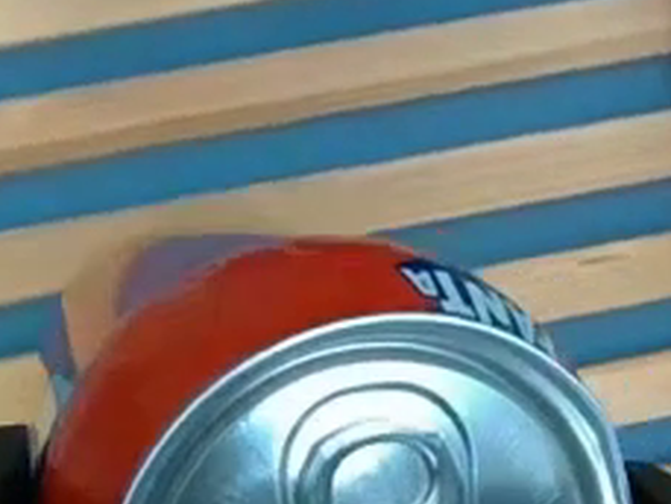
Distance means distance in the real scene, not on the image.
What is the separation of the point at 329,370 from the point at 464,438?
14 mm

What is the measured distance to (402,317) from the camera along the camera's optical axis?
8.2 centimetres

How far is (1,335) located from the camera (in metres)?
0.200

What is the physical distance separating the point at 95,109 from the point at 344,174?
0.181 feet

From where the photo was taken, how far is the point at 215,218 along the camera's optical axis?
0.680 ft

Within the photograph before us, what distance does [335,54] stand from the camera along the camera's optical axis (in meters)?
0.211

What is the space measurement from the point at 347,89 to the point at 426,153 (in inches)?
0.88

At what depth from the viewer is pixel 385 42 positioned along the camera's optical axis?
21.3 cm

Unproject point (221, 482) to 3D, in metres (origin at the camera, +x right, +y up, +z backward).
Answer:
(-0.010, -0.019, -0.079)

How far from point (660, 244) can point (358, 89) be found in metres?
0.076

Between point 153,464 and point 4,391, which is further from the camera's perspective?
point 4,391

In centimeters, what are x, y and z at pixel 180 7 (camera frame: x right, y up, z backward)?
(-3.4, 5.2, -20.6)

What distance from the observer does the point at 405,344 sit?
82 millimetres

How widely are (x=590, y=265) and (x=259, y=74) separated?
0.277ft

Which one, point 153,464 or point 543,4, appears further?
point 543,4

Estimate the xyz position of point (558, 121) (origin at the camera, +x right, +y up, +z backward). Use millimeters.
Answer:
(48, 28, -219)

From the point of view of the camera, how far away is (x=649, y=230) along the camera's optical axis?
22.1cm

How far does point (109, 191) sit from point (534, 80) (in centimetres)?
9.6

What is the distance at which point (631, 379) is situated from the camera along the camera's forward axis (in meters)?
0.219

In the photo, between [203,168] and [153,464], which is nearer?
[153,464]

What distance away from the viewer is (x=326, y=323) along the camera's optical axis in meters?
0.080
